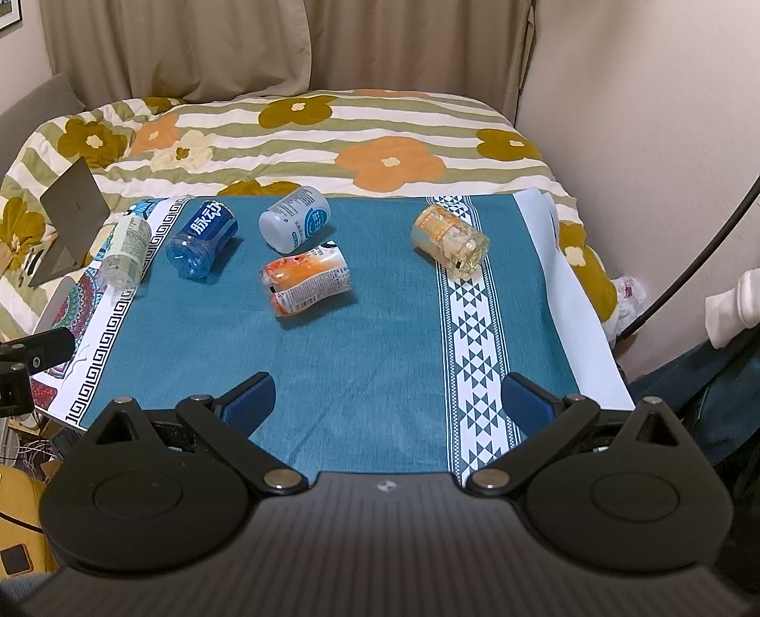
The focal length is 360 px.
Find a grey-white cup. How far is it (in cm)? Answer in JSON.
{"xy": [295, 218], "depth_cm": 40.1}
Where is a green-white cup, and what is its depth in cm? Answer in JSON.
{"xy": [125, 252], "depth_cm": 35.7}
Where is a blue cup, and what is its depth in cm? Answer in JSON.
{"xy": [202, 238], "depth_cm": 37.6}
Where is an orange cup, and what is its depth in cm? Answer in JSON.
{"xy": [307, 280], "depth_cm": 34.4}
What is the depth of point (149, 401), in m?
0.301
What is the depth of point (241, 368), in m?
0.337
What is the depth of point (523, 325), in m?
0.381
